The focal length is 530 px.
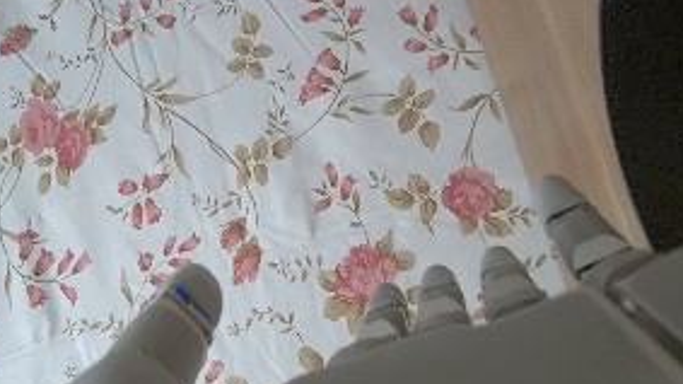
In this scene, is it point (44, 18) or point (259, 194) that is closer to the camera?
point (259, 194)

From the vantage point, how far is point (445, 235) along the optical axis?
1.626 feet

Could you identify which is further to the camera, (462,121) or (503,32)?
(462,121)

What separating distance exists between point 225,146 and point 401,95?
0.601 ft

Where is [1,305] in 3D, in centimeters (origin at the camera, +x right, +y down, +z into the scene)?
(-35.8, 11.0, 53.9)

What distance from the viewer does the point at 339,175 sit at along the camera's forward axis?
20.48 inches

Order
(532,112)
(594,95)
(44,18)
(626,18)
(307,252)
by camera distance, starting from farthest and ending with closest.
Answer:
(44,18) > (307,252) > (532,112) > (594,95) > (626,18)

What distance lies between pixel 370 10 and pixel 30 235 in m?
0.418

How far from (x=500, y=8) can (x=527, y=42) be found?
0.052 meters

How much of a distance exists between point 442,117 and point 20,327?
0.469m

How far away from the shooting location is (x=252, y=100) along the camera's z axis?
0.547 m

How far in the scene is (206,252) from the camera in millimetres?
523

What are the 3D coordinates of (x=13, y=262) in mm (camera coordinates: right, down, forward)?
(-350, 69, 546)

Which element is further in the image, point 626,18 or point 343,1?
point 343,1

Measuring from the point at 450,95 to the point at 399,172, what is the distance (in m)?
0.083

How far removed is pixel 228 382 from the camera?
49.8 centimetres

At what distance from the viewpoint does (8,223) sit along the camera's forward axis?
556mm

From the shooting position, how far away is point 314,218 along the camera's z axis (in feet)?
1.692

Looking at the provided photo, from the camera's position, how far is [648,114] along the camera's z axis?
0.217m

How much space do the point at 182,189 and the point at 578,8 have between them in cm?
38.9

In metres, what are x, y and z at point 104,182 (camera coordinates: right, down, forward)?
(-0.252, -0.009, 0.553)

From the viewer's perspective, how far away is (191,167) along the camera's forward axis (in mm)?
543

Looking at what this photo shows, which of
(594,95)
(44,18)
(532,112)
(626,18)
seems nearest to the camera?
(626,18)
